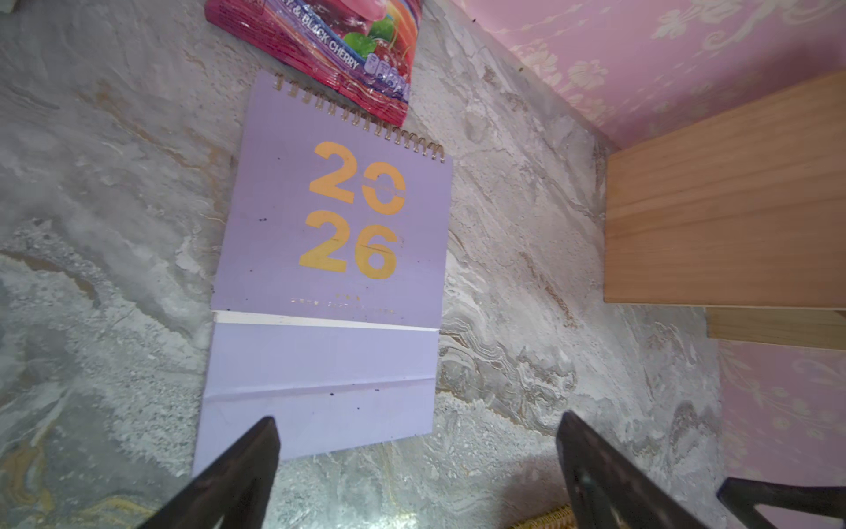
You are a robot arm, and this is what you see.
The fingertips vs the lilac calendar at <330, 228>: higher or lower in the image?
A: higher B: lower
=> B
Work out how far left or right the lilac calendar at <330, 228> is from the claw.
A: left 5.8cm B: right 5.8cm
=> A
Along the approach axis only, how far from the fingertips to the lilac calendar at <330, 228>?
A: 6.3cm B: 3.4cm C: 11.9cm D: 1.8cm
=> C
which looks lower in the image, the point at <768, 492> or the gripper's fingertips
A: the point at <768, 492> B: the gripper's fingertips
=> A
